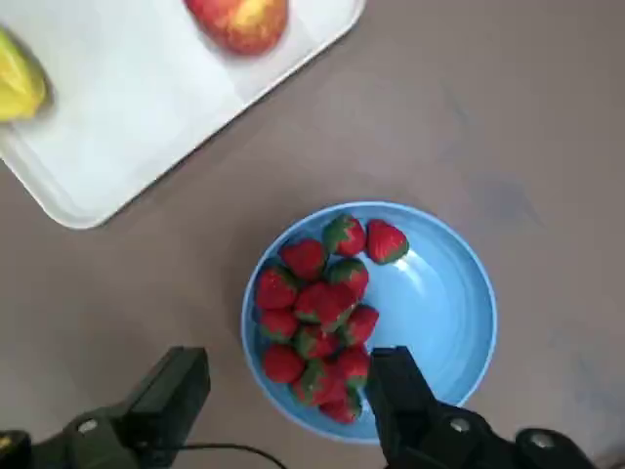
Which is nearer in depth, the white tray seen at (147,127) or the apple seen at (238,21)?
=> The apple is closer to the camera.
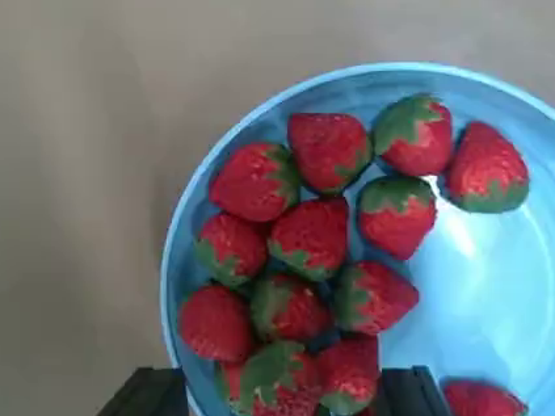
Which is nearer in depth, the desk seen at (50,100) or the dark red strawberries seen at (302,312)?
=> The dark red strawberries is closer to the camera.
